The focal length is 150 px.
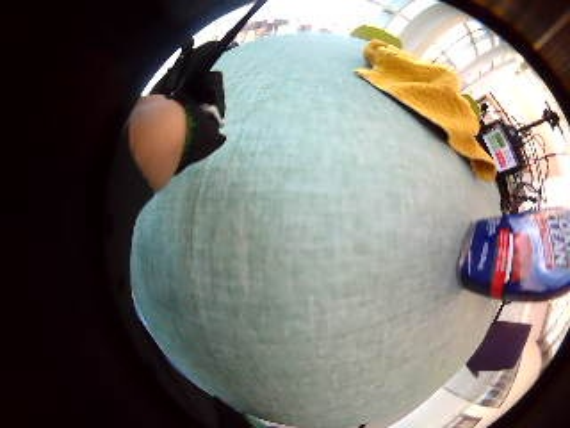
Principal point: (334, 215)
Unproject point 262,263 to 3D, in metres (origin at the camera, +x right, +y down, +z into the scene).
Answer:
(-0.038, 0.025, 0.069)

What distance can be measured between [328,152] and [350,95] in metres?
0.07

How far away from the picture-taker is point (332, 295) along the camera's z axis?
0.233 feet

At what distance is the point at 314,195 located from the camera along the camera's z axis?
0.269 feet

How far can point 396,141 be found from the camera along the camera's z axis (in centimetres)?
10.0

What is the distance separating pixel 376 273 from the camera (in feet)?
0.25

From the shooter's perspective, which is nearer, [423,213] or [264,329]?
[264,329]

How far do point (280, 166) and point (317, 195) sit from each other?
0.098ft

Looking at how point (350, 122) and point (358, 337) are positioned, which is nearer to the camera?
point (358, 337)

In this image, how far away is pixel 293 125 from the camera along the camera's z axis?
8.8cm

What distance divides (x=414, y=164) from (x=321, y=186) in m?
0.07

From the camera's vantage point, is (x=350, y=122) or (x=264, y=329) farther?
(x=350, y=122)

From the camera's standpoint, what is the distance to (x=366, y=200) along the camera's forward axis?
3.36 inches

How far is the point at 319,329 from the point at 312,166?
0.314 feet

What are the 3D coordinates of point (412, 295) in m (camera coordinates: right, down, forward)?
(0.051, 0.051, 0.077)

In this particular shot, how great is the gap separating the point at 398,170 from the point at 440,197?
44 millimetres

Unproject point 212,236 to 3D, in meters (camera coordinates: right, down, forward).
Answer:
(-0.073, 0.012, 0.068)

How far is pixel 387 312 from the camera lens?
72mm

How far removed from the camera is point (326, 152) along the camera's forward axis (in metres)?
0.09

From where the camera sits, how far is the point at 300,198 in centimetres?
8.0

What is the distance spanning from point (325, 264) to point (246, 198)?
0.190 feet
